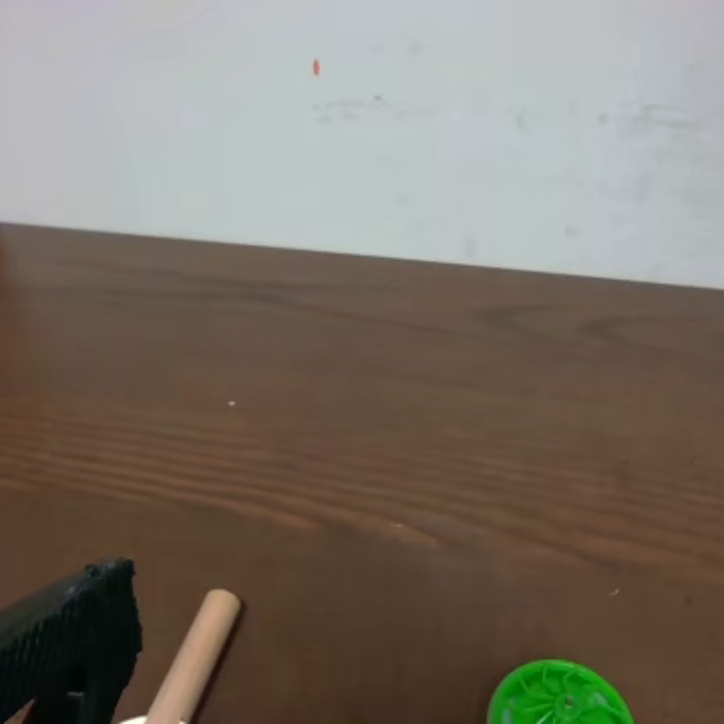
- Determine the vertical component, in the gripper camera image, of the green spiral disc's offset from the gripper's pointing line.
(A) 0.14 meters up
(B) 0.14 meters down
- (B)
- Compute the lateral displacement of the green spiral disc from the center of the fingertips.
(A) 0.04 meters to the left
(B) 0.04 meters to the right
- (B)
- If I'm looking through this camera, how far away is the green spiral disc?
(A) 0.23 meters
(B) 1.08 meters
(C) 0.11 meters
(D) 0.50 meters
- (A)
